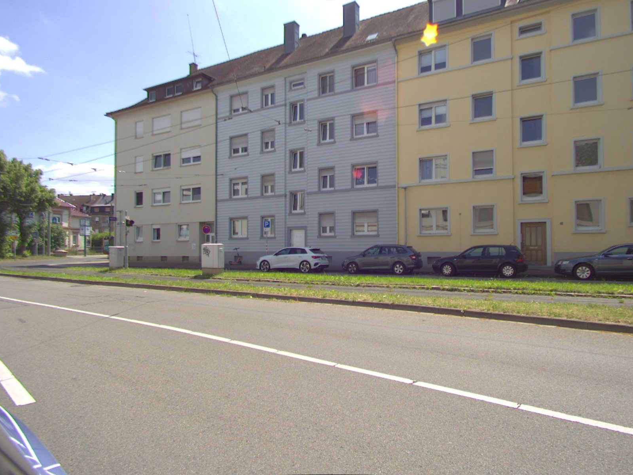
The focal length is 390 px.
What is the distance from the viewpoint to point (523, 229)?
20.3 metres

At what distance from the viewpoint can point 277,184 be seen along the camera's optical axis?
2797 cm

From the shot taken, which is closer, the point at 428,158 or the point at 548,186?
the point at 548,186

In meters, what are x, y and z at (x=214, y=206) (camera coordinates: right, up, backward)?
(-7.92, 2.31, -30.98)

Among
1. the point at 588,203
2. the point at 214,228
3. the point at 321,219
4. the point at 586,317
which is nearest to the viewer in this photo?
the point at 586,317

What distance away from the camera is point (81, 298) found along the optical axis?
1232 cm

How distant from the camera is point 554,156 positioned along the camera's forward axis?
19.5 m

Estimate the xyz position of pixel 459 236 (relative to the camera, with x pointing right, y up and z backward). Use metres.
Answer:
(7.97, 0.06, -21.70)

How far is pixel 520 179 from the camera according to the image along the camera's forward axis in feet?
66.6

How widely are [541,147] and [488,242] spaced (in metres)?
5.42

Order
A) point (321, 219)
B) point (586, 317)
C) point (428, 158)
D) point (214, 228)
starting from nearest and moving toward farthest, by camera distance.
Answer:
1. point (586, 317)
2. point (428, 158)
3. point (321, 219)
4. point (214, 228)

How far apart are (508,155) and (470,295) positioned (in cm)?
1185

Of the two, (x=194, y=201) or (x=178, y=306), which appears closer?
(x=178, y=306)

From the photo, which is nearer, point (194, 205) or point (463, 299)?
point (463, 299)

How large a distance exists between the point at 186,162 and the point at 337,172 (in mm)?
15104

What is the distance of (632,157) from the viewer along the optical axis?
17.9 meters

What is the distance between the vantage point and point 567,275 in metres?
15.3

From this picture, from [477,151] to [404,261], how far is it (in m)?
7.70

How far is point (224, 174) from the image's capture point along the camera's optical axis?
100 feet

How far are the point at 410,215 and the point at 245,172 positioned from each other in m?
13.0

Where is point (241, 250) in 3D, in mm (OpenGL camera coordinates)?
(-5518, -925, -29464)

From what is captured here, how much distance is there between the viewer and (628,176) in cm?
1791

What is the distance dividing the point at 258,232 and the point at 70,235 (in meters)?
62.9
